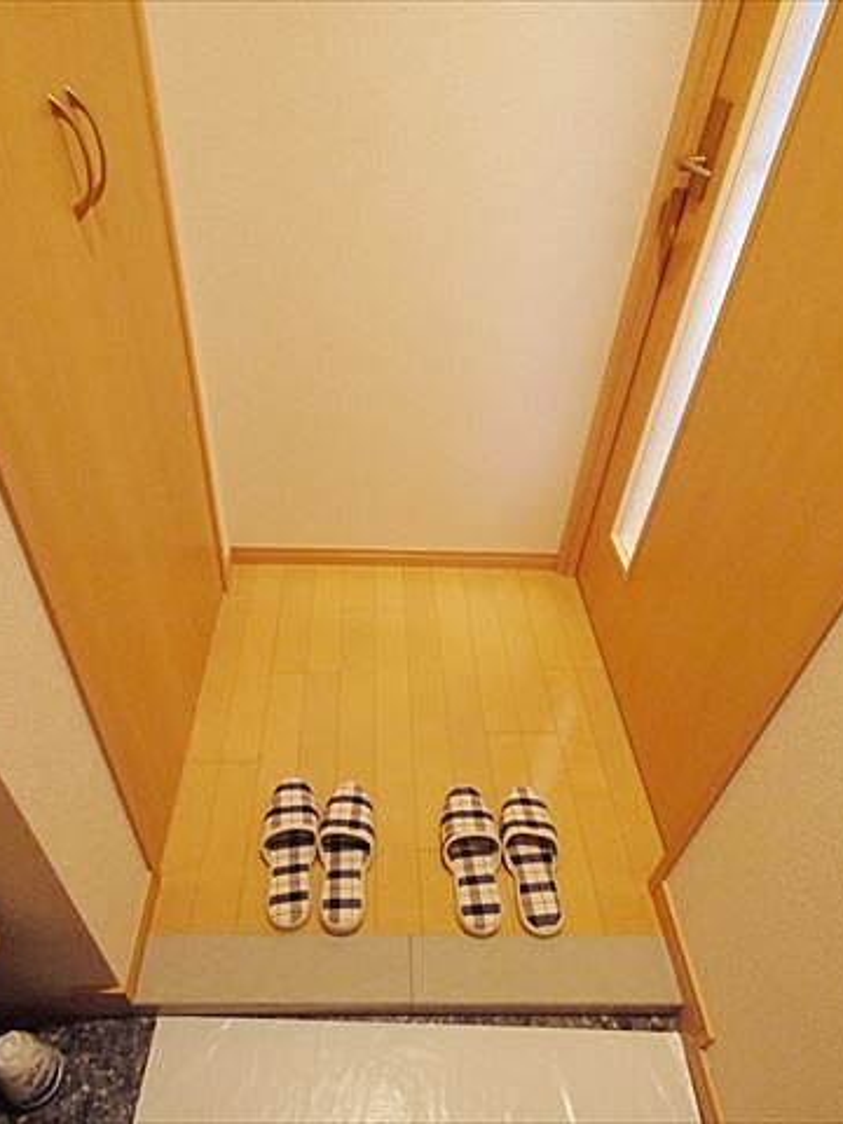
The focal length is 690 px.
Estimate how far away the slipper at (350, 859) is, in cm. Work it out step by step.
Opposite edges: (345, 783), (345, 935)
Actual span across the line of sight ≈ 26.5 cm
Apparent span = 935 − 783 = 152 px
Distance from the camera = focal length × actual span / apparent span = 690 × 26.5 / 152 = 120.3 cm
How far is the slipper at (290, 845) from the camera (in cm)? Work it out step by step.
Opposite edges: (296, 777), (281, 931)
Actual span across the line of sight ≈ 27.0 cm
Apparent span = √((296 − 281)² + (931 − 777)²) = 155 px
Distance from the camera = focal length × actual span / apparent span = 690 × 27.0 / 155 = 120.2 cm
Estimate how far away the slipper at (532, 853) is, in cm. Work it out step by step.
Opposite edges: (525, 787), (538, 937)
Actual span across the line of sight ≈ 26.3 cm
Apparent span = √((538 − 525)² + (937 − 787)²) = 151 px
Distance from the camera = focal length × actual span / apparent span = 690 × 26.3 / 151 = 120.2 cm
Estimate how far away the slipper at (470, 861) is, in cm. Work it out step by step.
Opposite edges: (464, 785), (479, 937)
Actual span across the line of sight ≈ 26.6 cm
Apparent span = √((479 − 464)² + (937 − 785)²) = 153 px
Distance from the camera = focal length × actual span / apparent span = 690 × 26.6 / 153 = 120.0 cm
